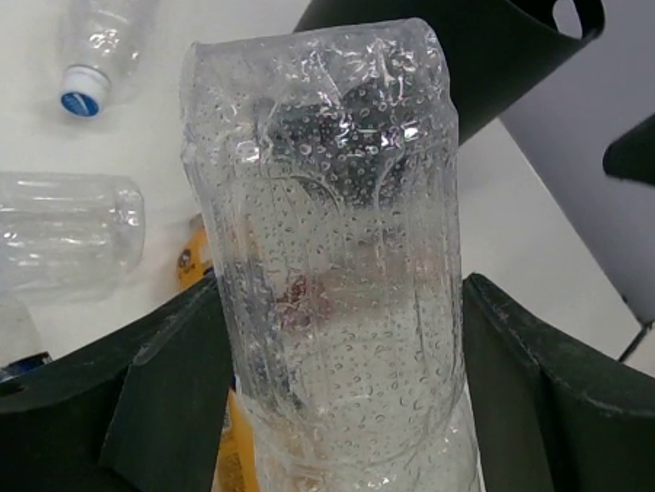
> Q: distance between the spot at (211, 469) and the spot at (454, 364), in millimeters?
around 57 millimeters
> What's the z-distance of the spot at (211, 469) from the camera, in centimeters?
around 12.7 centimeters
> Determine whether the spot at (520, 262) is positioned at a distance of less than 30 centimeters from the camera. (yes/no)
no
